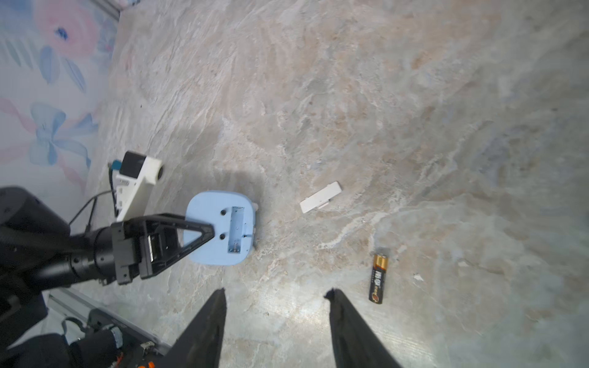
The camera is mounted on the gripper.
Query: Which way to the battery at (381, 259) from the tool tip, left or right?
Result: right
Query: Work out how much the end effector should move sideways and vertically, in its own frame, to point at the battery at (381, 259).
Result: right: 111 mm; down: 86 mm
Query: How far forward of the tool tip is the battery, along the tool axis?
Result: 110 mm
